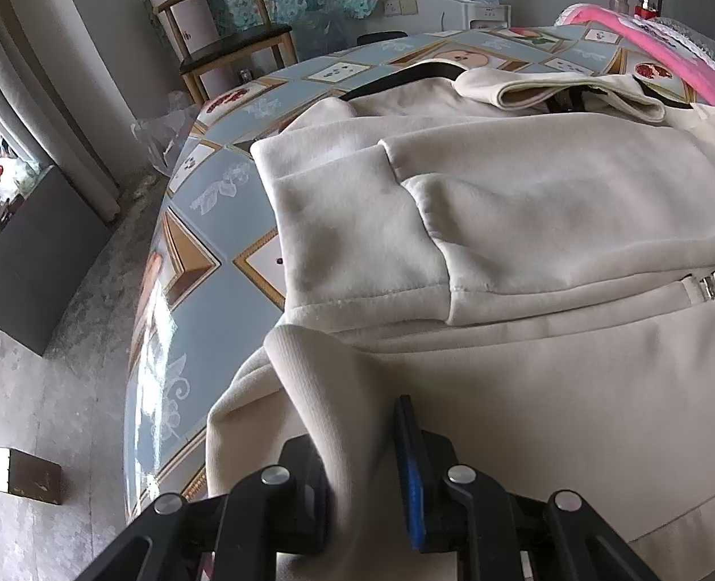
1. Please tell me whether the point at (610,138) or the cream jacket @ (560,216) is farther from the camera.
The point at (610,138).
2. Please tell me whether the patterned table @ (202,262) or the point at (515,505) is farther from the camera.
The patterned table @ (202,262).
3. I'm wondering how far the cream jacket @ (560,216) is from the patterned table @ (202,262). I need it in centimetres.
20.8 centimetres.
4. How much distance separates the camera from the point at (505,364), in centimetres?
11.7 centimetres.
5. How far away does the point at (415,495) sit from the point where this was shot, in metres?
0.070 metres.
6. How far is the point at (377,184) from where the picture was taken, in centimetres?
17.5 centimetres.
